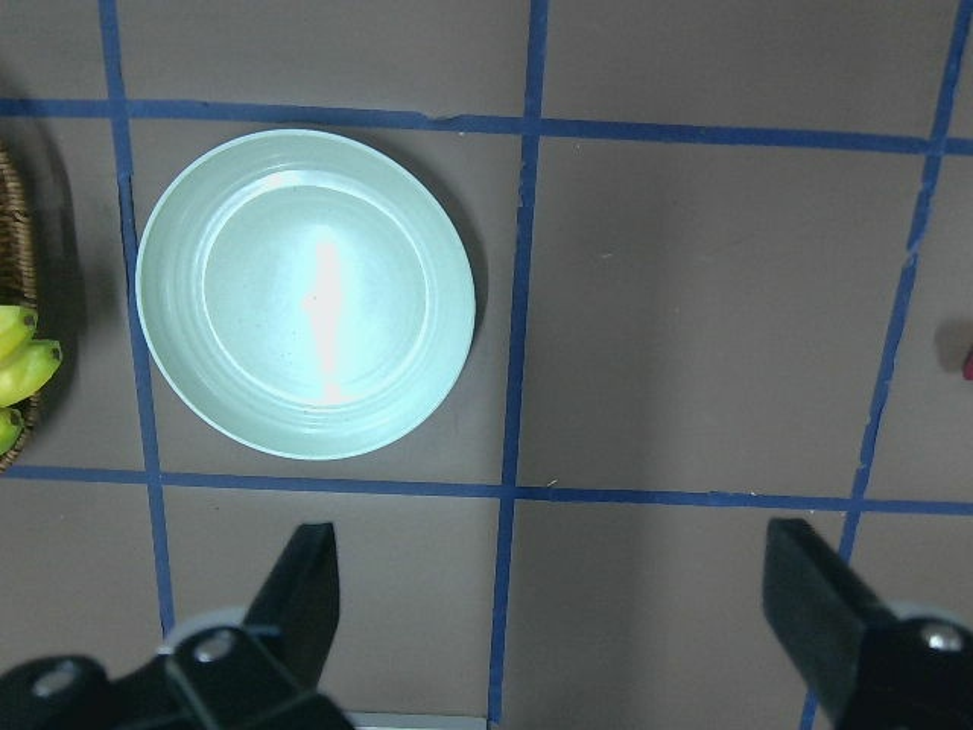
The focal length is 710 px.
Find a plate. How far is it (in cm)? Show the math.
Location: (306, 282)
Endpoints: (162, 199), (447, 390)
Apparent span = √((447 - 162)² + (390 - 199)²) = 343 px
Real span ≈ 19.7 cm
Distance = focal length × real span / apparent span = 710 × 19.7 / 343 = 40.8 cm
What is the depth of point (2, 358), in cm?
36.7
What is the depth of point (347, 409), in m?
0.455
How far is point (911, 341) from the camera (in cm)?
45.5
